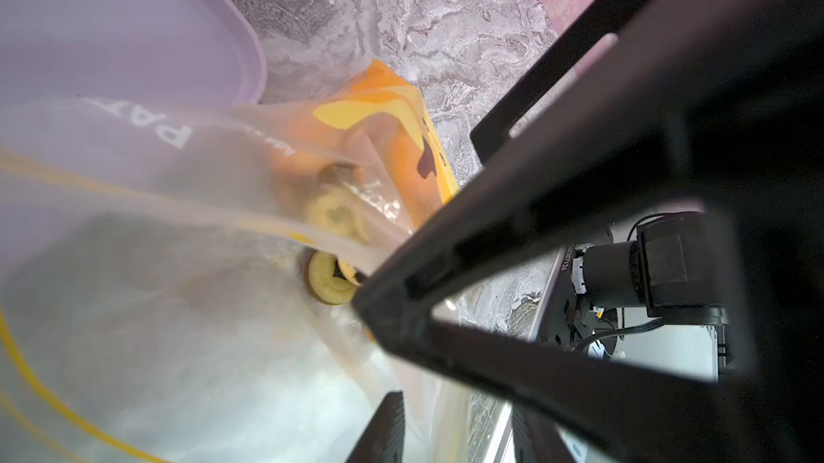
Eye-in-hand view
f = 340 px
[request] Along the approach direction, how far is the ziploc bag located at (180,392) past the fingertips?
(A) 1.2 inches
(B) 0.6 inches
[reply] A
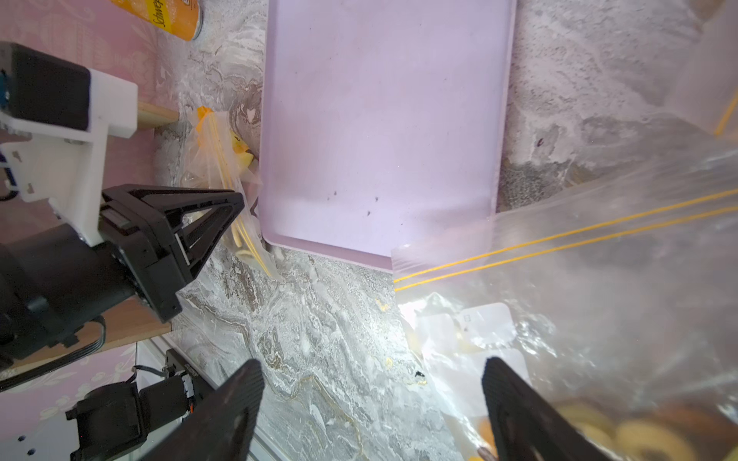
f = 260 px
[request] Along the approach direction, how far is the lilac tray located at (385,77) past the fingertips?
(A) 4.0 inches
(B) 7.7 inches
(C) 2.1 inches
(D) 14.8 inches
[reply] B
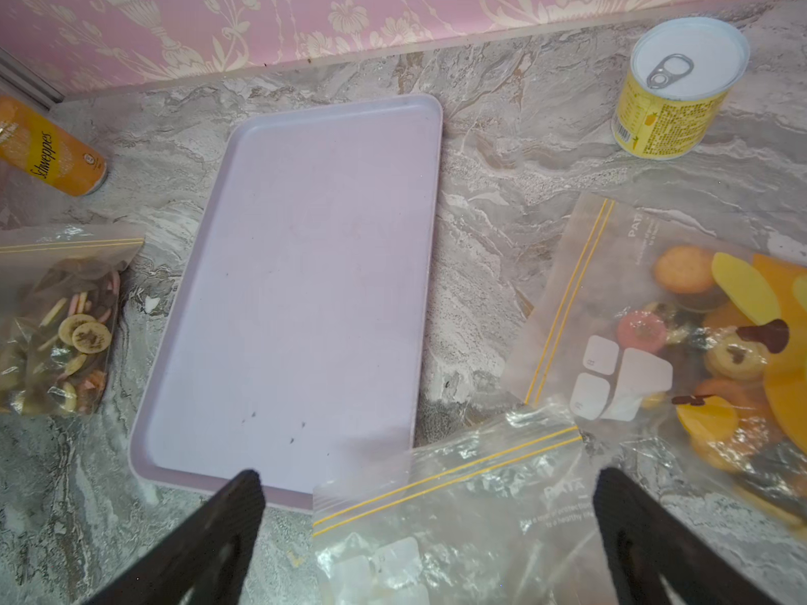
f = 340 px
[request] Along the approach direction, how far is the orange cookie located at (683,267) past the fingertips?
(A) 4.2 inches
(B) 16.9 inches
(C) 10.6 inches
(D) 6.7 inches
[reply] D
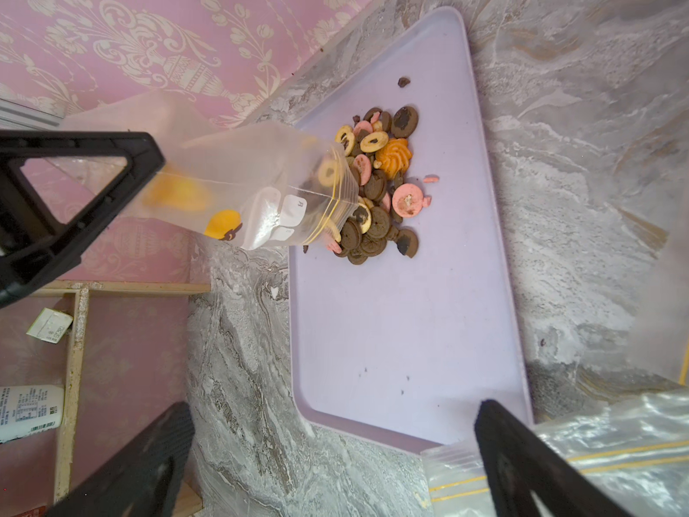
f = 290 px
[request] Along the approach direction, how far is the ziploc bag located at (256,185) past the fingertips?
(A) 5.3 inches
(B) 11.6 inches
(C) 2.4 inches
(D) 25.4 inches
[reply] A
